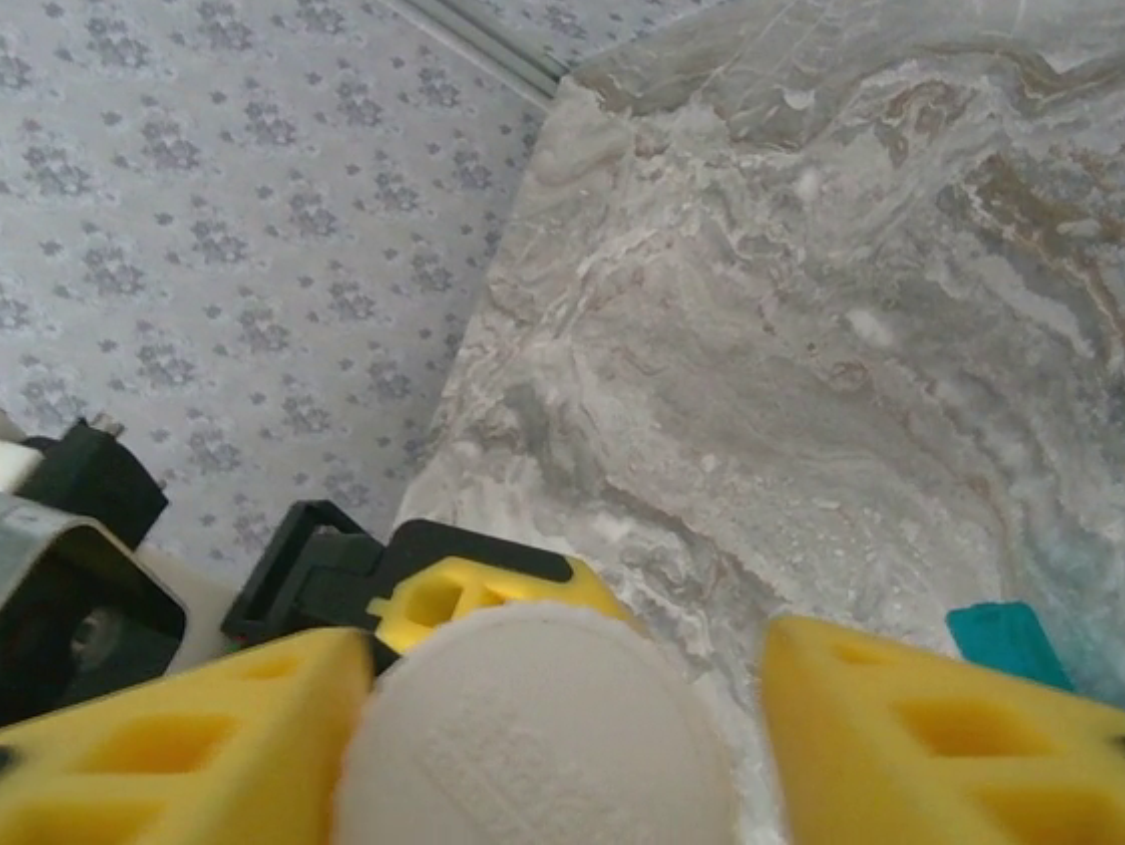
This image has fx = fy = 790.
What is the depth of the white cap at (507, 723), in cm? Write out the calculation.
Actual size ≈ 3.6 cm
Opposite edges: (361, 723), (710, 723)
Size in the image = 710 - 361 = 349 px
Depth = focal length × actual size / size in the image = 790 × 3.6 / 349 = 8.1 cm
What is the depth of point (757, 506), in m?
0.402
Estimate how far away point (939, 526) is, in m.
0.324
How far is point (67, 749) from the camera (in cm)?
6.4
